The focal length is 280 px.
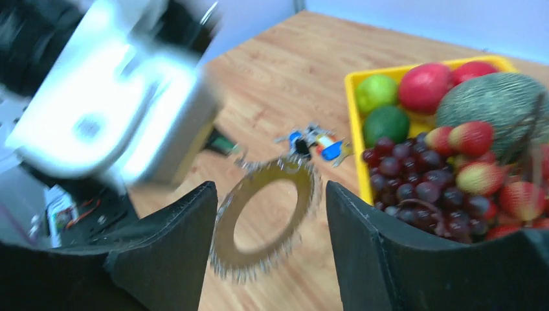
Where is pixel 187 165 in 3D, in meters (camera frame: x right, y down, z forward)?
(-0.027, 0.004, 0.089)

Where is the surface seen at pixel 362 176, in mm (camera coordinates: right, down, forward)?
(111, 27, 337)

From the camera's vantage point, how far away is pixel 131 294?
6.2 cm

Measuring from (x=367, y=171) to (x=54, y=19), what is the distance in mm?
318

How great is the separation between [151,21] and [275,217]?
0.34 metres

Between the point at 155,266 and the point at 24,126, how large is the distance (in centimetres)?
5.6

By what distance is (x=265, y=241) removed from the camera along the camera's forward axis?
1.230 ft

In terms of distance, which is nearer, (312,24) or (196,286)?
(196,286)

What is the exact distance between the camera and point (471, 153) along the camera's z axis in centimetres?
28.8

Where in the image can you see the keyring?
[225,229]

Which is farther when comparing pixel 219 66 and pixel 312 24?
pixel 312 24

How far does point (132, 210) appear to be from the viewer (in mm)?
457

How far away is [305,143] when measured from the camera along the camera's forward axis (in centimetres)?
47.3

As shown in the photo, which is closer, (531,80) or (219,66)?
(531,80)

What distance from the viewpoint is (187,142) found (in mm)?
82

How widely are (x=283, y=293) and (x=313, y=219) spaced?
0.10 meters

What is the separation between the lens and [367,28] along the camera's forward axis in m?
0.72

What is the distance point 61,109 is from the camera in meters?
0.08
